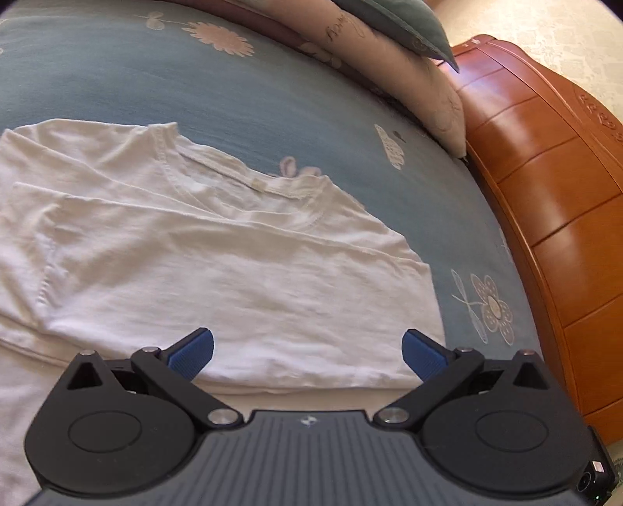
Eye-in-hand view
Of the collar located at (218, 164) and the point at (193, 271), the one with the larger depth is the collar located at (218, 164).
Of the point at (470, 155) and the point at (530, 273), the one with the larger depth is the point at (470, 155).
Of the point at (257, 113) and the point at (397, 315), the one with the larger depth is the point at (257, 113).
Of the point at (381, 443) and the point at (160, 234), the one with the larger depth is the point at (160, 234).
